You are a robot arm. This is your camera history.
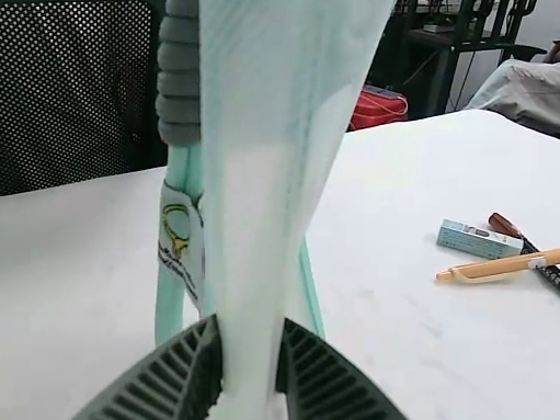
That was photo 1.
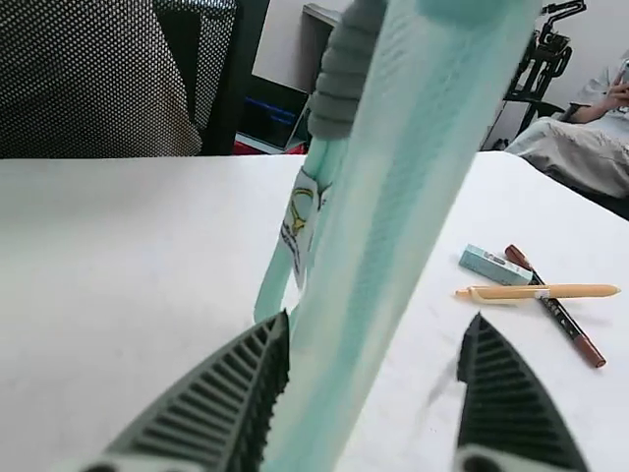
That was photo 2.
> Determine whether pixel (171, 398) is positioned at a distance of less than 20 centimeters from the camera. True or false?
True.
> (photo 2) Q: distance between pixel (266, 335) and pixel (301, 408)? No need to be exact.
It's about 3 centimeters.
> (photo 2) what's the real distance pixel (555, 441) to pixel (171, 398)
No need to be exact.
Looks like 7 centimeters.
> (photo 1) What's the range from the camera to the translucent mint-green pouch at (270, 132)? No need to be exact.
Close to 11 centimeters.
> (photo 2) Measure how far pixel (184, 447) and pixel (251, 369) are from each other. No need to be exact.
Best guess: 2 centimeters.
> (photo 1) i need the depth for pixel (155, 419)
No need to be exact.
Pixel (155, 419) sits about 9 centimeters away.
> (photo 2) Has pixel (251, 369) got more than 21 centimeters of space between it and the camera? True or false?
False.
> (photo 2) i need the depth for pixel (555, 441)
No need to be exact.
Around 8 centimeters.
